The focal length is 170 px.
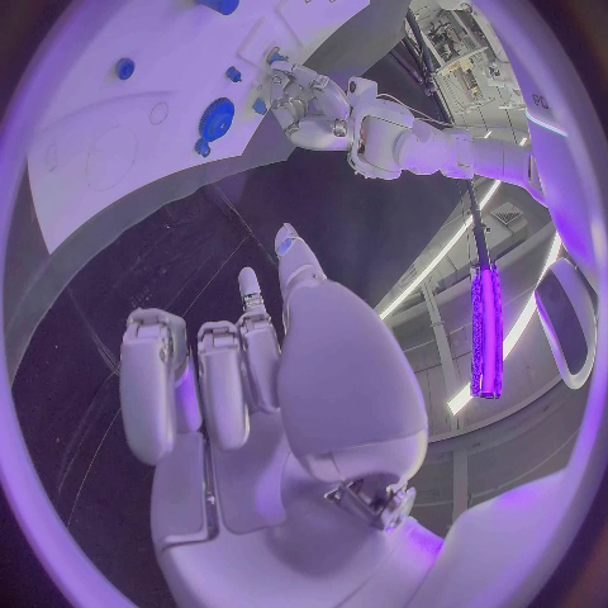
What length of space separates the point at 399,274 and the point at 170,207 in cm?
163.6

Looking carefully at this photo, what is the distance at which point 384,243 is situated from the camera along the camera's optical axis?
118.7cm

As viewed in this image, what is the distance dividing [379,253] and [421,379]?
223.2 cm

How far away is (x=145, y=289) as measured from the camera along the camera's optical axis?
1.785 feet

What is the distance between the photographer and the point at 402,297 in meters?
2.443

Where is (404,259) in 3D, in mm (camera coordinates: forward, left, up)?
(1239, -883, 295)

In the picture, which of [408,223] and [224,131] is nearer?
[224,131]

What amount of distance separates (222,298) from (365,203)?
40.48 inches

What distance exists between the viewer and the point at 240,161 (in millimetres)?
378

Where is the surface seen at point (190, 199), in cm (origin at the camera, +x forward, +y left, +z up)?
(79.0, 60.6, 47.1)

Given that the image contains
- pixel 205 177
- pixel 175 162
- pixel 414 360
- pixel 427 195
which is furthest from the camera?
pixel 414 360

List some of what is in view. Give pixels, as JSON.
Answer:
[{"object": "board", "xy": [114, 141]}]

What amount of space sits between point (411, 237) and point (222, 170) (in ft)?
4.510

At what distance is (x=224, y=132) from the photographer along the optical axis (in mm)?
204

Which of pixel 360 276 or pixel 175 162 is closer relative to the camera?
pixel 175 162

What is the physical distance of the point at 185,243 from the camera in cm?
72.6

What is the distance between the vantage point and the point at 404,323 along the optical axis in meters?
2.814

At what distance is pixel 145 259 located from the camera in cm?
56.5
